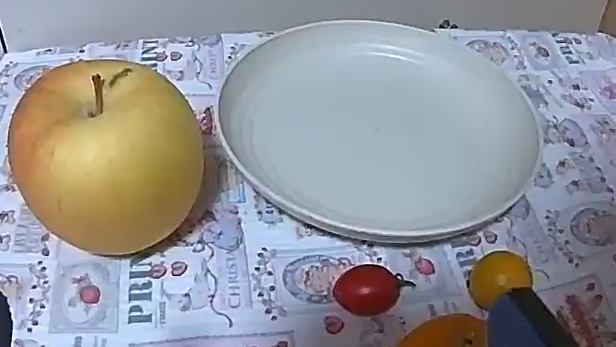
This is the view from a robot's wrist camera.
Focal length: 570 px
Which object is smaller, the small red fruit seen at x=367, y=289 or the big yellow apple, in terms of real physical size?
the small red fruit
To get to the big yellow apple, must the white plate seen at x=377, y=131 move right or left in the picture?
left
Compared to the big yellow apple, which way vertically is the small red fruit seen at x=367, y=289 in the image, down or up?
down
